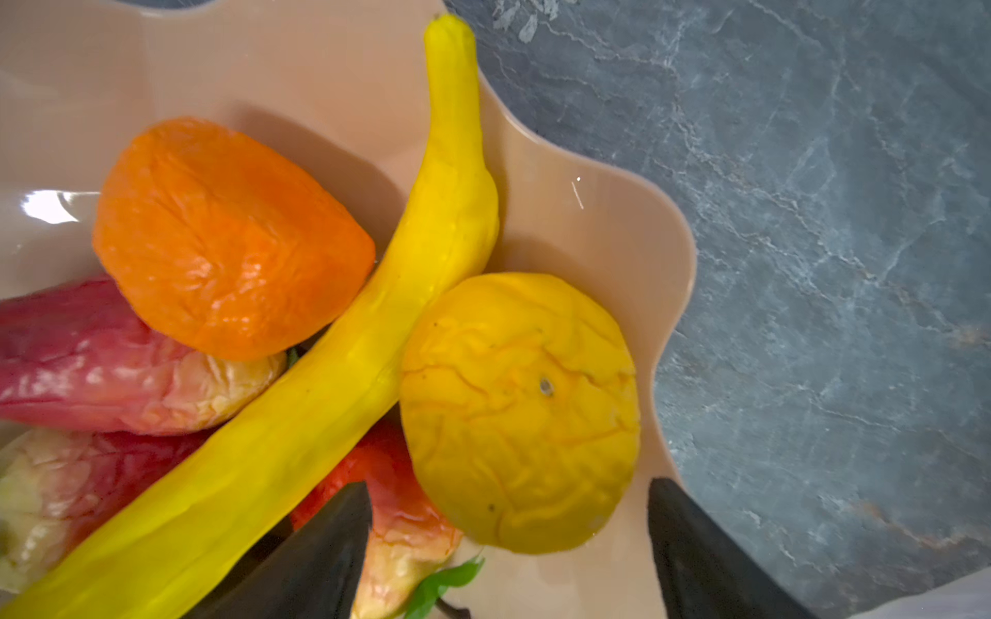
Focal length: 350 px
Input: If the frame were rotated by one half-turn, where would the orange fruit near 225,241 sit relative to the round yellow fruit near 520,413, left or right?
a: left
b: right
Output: b
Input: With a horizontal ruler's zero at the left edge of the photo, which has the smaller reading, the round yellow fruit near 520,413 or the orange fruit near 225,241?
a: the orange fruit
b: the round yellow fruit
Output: a
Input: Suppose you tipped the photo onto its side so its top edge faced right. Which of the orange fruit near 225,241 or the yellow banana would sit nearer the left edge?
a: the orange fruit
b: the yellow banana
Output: b
